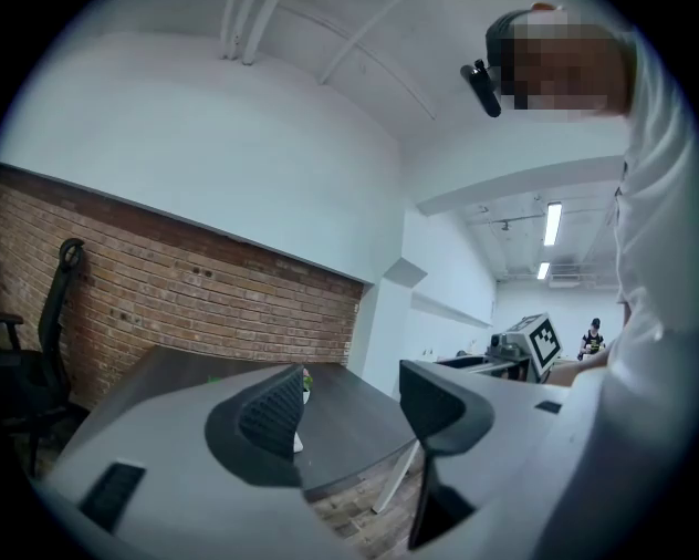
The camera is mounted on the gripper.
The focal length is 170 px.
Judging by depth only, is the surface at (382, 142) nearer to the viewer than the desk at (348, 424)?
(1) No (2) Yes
1
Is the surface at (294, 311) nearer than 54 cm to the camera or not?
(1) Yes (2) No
2
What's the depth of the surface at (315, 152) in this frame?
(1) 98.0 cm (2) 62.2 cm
1
